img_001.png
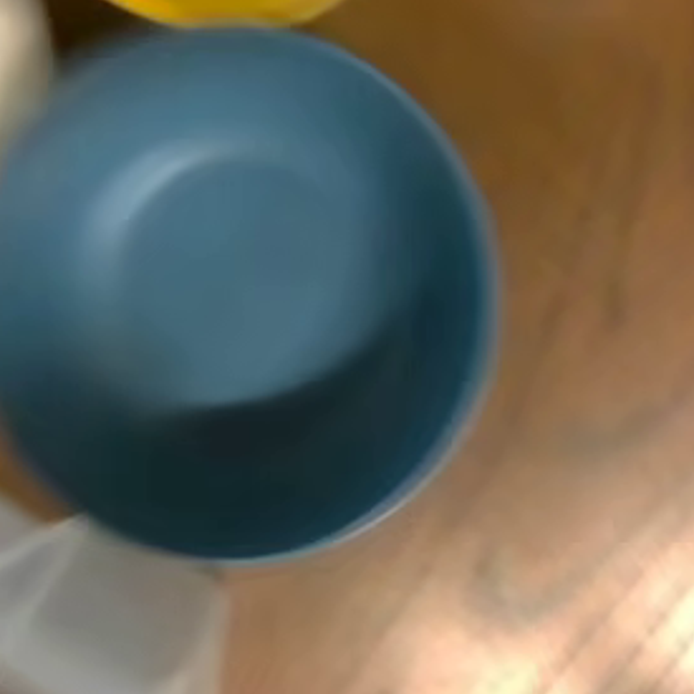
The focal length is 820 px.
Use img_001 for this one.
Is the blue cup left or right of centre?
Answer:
left
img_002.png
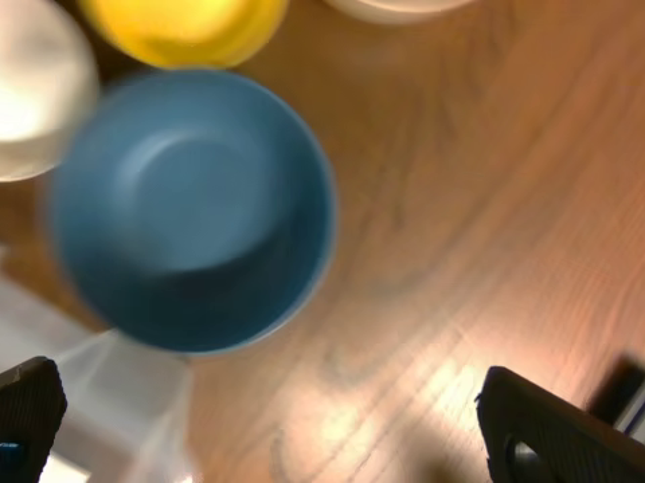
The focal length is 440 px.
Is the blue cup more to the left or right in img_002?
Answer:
left
